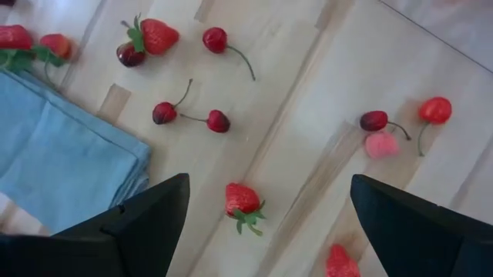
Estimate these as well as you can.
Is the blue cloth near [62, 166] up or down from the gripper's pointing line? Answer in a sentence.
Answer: In the gripper's frame, the vertical direction toward the blue cloth near [62, 166] is down.
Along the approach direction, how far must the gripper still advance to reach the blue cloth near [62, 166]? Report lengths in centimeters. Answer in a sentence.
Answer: The remaining forward travel before the fingers are even with the blue cloth near [62, 166] is 13.1cm.
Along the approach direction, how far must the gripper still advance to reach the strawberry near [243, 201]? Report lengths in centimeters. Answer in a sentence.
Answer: The remaining forward travel before the fingers are even with the strawberry near [243, 201] is 9.5cm.
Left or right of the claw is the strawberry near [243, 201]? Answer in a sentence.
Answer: To line up with the strawberry near [243, 201], the gripper must shift left.
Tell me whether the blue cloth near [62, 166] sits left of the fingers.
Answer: yes
